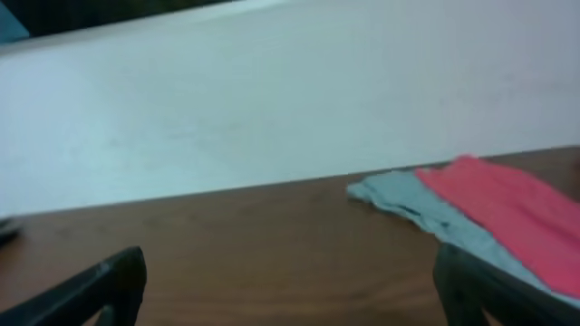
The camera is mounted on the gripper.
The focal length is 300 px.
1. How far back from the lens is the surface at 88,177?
26.3 in
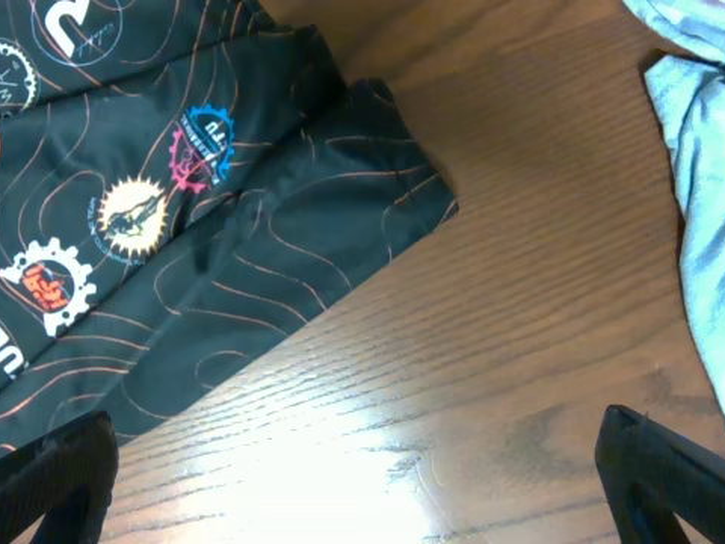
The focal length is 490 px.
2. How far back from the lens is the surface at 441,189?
9.8 in
